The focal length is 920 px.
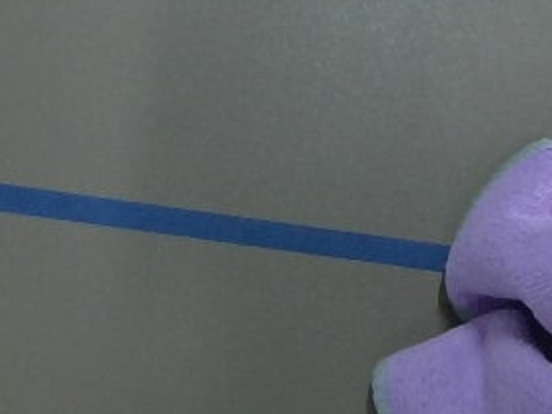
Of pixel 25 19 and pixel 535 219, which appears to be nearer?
pixel 535 219

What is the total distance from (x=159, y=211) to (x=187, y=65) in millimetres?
56

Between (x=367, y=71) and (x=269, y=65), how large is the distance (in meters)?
0.04

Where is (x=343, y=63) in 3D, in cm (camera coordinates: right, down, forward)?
(2.5, -5.4, 34.8)

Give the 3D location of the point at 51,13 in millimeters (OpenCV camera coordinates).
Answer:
(-83, -73, 356)

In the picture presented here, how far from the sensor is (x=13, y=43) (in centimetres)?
35.5

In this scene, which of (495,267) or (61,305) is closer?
(495,267)

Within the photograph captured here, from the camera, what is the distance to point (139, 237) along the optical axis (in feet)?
1.11

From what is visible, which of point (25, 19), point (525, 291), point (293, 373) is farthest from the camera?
point (25, 19)

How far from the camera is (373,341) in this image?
32.9 centimetres

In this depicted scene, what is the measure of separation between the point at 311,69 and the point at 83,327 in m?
0.12

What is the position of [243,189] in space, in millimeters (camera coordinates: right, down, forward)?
(-12, -7, 341)

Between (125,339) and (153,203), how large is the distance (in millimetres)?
49

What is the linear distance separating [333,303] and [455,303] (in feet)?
0.14

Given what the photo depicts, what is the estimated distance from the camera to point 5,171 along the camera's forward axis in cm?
34.6

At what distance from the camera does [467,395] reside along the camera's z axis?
29.9 cm

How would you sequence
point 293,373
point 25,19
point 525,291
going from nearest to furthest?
point 525,291 < point 293,373 < point 25,19

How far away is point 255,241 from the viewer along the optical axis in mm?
337

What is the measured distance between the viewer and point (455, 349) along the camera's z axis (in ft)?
1.02

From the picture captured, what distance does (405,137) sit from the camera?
13.44 inches

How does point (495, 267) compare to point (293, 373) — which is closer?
point (495, 267)

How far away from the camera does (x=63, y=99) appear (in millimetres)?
350

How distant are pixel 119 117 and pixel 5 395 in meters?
0.10
